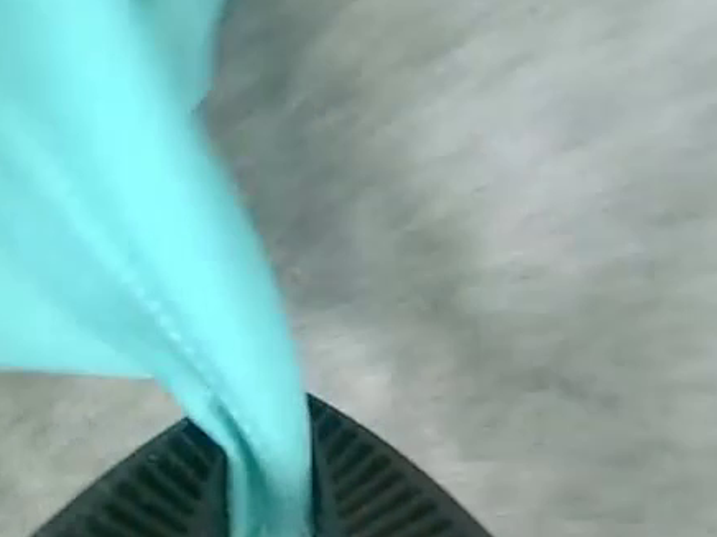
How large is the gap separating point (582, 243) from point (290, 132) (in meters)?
0.090

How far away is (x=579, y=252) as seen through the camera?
8.56 inches

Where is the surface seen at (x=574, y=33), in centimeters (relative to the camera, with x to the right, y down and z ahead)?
(5.6, -6.1, 19.7)

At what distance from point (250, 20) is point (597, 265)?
4.69 inches

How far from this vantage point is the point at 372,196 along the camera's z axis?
204mm

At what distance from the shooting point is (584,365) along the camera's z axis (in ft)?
0.753

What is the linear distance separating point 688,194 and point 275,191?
117 millimetres

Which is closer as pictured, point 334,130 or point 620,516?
point 334,130

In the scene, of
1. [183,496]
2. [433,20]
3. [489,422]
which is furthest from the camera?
[489,422]

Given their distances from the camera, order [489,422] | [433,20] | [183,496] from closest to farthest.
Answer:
[183,496] < [433,20] < [489,422]

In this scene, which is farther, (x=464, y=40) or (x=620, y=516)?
(x=620, y=516)

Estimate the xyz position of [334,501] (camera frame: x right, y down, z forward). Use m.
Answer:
(-0.003, 0.033, 0.105)

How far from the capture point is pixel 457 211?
0.208 m

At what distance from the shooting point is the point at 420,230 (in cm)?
20.9

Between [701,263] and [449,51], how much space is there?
99 mm

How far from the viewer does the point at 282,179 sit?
0.199m

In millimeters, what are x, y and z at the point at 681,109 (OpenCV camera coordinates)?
(87, -43, 207)

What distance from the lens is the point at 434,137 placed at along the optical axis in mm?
200

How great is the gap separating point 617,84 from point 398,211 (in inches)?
2.63

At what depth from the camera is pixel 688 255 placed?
22.2cm

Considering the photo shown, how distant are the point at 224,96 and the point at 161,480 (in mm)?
115

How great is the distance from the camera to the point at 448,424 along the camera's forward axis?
230 mm
